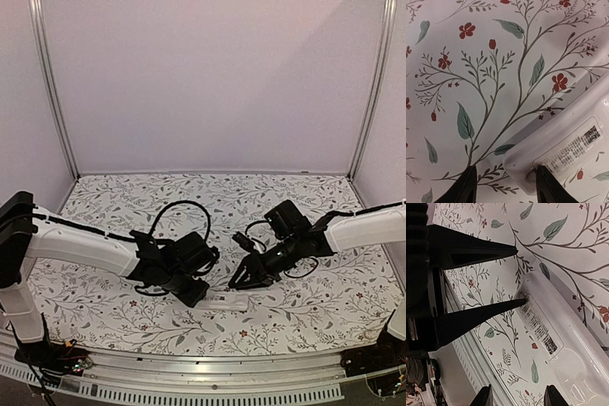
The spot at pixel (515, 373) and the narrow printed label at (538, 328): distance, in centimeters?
10.4 centimetres
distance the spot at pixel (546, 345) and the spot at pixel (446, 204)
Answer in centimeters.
43.5 centimetres
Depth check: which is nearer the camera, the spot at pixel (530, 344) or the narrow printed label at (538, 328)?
the narrow printed label at (538, 328)
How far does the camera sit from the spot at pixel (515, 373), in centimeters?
22.2 centimetres
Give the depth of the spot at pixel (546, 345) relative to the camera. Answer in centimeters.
14.0 centimetres
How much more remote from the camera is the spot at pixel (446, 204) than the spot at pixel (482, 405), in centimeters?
32.7 centimetres
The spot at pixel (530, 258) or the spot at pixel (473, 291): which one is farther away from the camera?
the spot at pixel (473, 291)
